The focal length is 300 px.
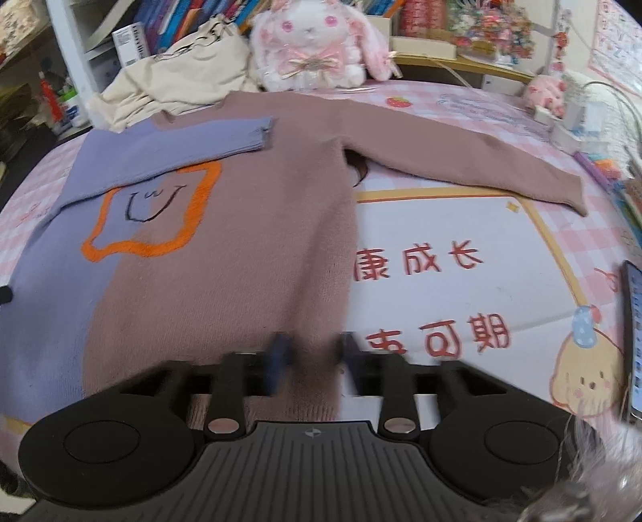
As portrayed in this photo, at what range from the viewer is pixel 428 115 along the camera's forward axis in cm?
33.9

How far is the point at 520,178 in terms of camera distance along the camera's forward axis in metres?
0.245

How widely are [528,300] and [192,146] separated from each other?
1.172 feet

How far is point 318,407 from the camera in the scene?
127 millimetres

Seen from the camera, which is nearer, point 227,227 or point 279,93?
point 227,227

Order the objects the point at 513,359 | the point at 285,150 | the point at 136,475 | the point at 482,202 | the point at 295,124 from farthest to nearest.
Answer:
the point at 295,124 > the point at 285,150 > the point at 482,202 > the point at 513,359 > the point at 136,475

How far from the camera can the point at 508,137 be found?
0.307 metres

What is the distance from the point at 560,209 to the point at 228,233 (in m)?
0.323

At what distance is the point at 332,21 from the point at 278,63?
106 mm

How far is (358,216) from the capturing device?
232mm

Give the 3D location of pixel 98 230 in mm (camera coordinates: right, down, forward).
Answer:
(-211, -37, 243)

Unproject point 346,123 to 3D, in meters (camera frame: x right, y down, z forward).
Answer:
(0.041, -0.160, 0.306)

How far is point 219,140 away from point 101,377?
264mm

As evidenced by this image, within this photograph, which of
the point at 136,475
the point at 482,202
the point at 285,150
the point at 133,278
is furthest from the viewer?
the point at 285,150

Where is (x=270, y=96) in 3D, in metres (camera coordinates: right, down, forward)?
(-0.053, -0.229, 0.355)

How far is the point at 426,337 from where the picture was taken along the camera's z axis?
0.553 ft

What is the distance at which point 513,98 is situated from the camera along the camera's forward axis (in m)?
0.401

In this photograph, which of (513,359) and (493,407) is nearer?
(493,407)

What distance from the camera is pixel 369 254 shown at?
0.685 feet

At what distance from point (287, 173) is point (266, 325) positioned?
0.146 m

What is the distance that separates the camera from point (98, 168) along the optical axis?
0.297 m

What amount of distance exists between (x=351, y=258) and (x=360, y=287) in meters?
0.019
